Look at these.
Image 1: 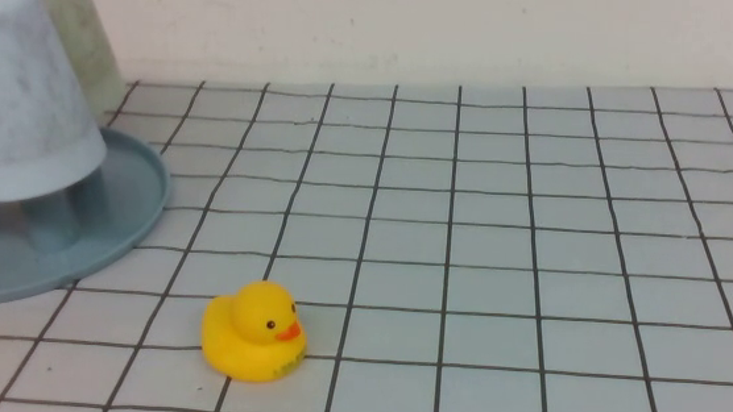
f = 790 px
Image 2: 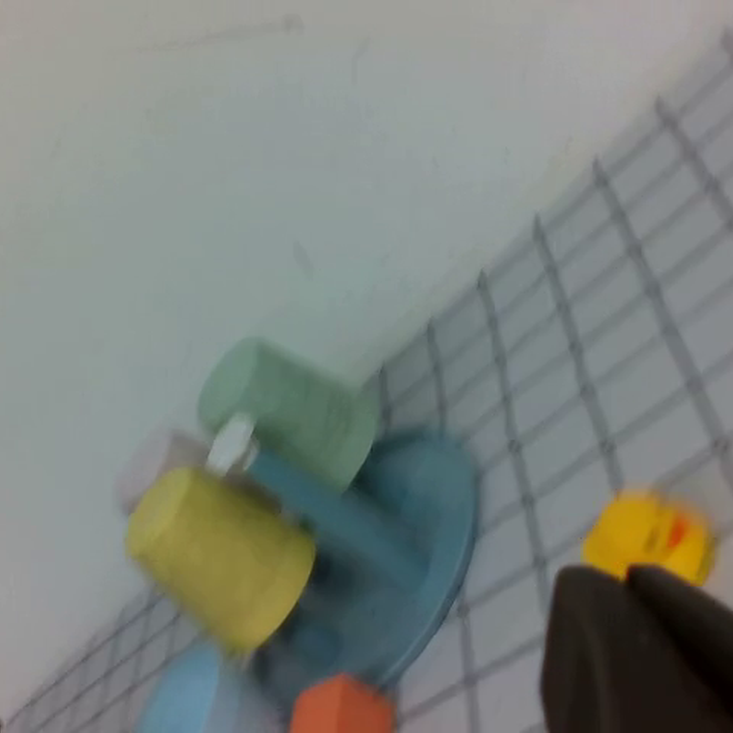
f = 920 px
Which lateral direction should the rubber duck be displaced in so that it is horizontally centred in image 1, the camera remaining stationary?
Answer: right
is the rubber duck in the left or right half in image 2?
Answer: right
